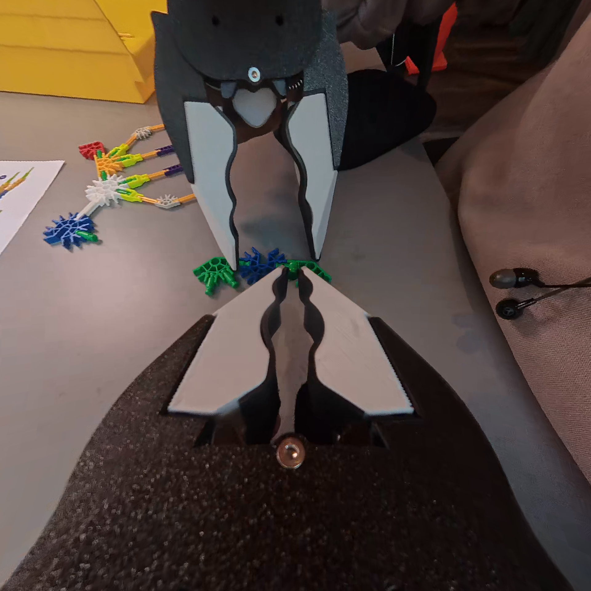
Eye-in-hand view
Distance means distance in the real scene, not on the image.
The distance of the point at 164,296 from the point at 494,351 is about 9.4 inches.
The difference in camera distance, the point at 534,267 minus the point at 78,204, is -3.3 inches.
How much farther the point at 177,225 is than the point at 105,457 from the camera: 6.6 inches.
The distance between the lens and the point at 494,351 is 6.6 inches.
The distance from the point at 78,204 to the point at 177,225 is 4.1 inches.
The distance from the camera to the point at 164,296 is 7.5 inches.
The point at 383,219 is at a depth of 8.8 inches.
